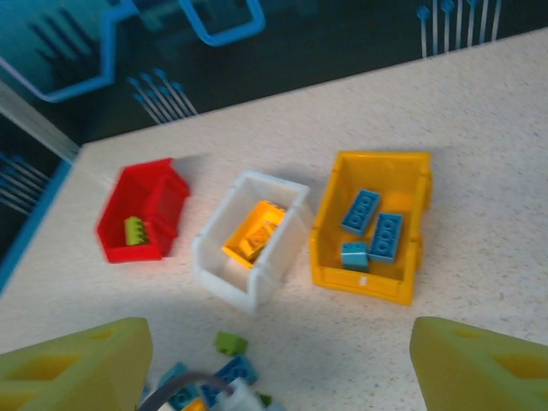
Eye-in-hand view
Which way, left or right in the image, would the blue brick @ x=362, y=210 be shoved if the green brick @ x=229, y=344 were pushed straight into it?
right
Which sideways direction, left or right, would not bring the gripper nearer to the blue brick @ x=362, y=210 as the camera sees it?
left
